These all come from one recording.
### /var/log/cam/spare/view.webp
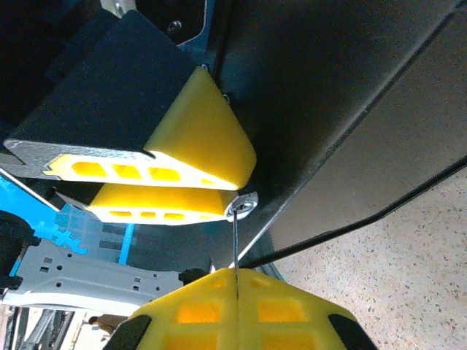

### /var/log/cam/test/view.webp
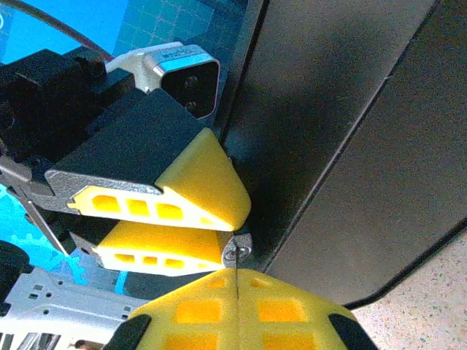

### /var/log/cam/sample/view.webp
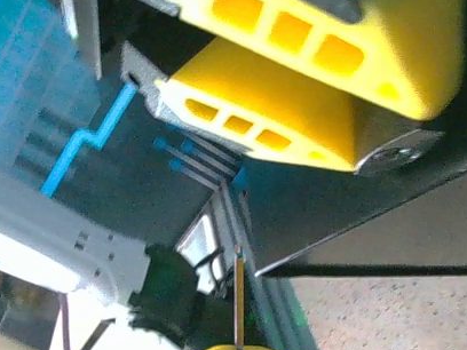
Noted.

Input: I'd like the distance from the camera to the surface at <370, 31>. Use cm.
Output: 8.6 centimetres
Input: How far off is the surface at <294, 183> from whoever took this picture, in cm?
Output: 18.6 centimetres
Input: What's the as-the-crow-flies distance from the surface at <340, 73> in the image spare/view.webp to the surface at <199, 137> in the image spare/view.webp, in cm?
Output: 4.3 centimetres
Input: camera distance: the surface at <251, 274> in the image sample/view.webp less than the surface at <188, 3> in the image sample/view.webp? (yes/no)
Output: no
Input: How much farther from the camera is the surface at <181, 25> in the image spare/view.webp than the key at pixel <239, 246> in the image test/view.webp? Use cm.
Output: 3.3 centimetres
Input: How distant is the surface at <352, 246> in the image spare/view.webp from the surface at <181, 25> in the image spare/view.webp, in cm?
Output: 26.7 centimetres
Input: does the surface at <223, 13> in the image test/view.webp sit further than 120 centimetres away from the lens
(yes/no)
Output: no
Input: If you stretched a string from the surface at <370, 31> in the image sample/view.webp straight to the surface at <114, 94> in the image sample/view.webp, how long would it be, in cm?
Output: 61.2 centimetres
